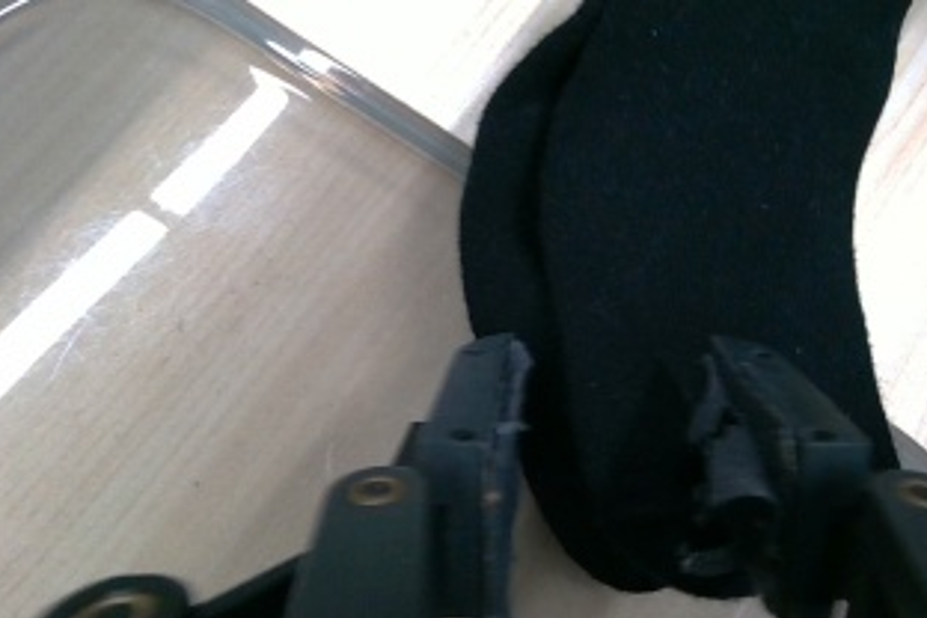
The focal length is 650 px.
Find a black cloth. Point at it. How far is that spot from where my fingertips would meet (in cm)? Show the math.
Where the fingertips would meet: pixel (609, 399), depth ≈ 11.4 cm
Black cloth: pixel (675, 129), depth ≈ 13.3 cm
Ahead = object depth - fingertip depth = 13.3 - 11.4 = 1.9 cm
Right of the fingertips ≈ 1.5 cm
Down from the fingertips ≈ -5.4 cm
Distance = √(ahead² + right² + down²) = √(1.9² + 1.5² + (-5.4)²) = 5.9 cm
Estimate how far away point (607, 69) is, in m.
0.131
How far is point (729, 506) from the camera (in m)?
0.078
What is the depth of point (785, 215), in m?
0.139
